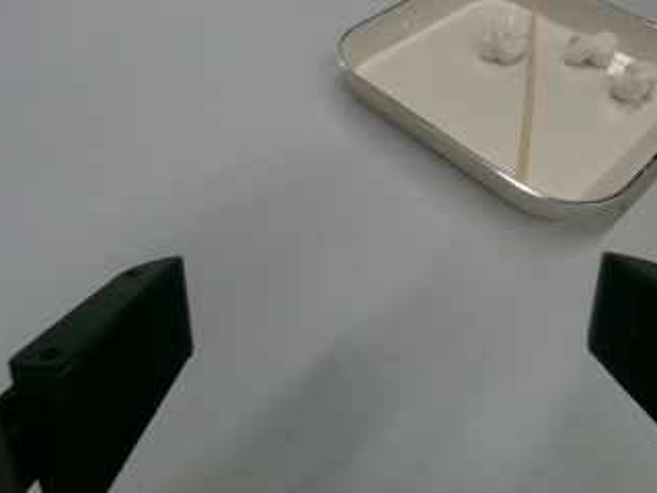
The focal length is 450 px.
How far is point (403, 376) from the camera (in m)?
0.15
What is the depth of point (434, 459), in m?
0.13
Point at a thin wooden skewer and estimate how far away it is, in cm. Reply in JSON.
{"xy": [532, 48], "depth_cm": 24.9}
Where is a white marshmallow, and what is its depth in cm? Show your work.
Pixel: (635, 85)
Edges: (621, 99), (654, 65)
Size in the image = sqrt((654 - 621)**2 + (99 - 65)**2) = 47 px
Actual size ~ 2.2 cm
Distance from the camera = focal length * actual size / size in the image = 450 * 2.2 / 47 = 21.1 cm
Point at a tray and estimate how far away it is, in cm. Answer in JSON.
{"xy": [450, 95], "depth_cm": 22.6}
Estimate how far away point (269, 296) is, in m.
0.16
